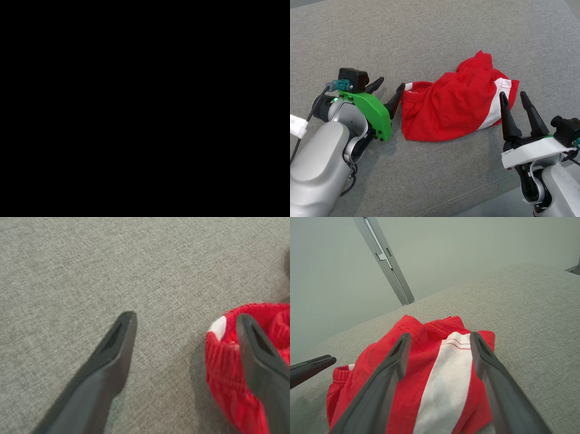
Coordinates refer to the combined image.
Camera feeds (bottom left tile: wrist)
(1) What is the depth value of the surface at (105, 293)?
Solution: 14.5 cm.
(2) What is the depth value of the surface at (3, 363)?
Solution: 12.0 cm.
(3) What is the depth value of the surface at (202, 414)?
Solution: 12.4 cm.
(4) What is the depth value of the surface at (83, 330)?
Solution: 13.3 cm.
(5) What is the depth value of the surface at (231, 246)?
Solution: 18.4 cm.
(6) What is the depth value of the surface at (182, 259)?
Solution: 16.7 cm.
